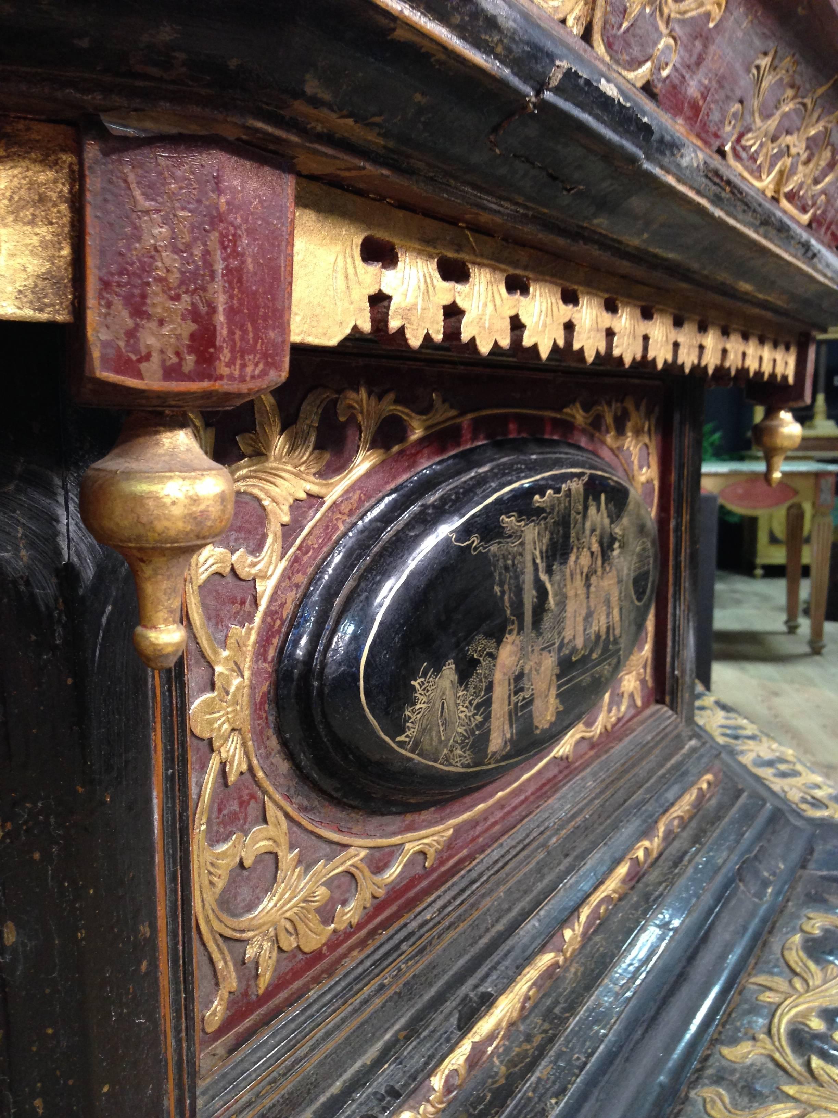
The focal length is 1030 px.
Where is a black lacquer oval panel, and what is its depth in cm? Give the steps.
Position in the image: (465, 623)
Edges: (304, 770), (622, 479)
Size in pixels = sqrt((622 - 304)^2 + (770 - 479)^2) = 431 px
True size: about 21.4 cm
Depth = focal length * true size / size in pixels = 1030 * 21.4 / 431 = 51.1 cm
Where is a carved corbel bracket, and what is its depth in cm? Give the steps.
Position in the image: (173, 344)
Edges: (151, 666), (191, 139)
Size in pixels = sqrt((191 - 151)^2 + (666 - 139)^2) = 529 px
True size: about 14.6 cm
Depth = focal length * true size / size in pixels = 1030 * 14.6 / 529 = 28.4 cm
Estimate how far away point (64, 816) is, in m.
0.359
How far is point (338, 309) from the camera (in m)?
0.337
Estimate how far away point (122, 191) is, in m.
0.275
